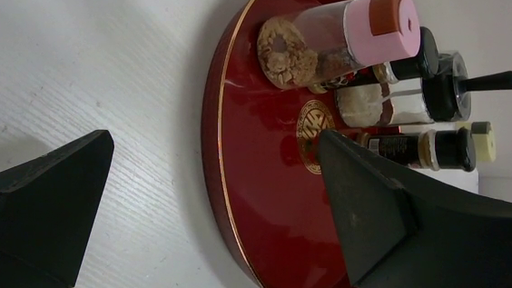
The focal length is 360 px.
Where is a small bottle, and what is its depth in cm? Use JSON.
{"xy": [313, 45], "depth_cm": 25.8}
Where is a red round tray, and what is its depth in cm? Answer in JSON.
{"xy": [260, 129], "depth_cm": 27.9}
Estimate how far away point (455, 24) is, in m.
0.576
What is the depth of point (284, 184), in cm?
29.3
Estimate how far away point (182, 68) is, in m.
0.236
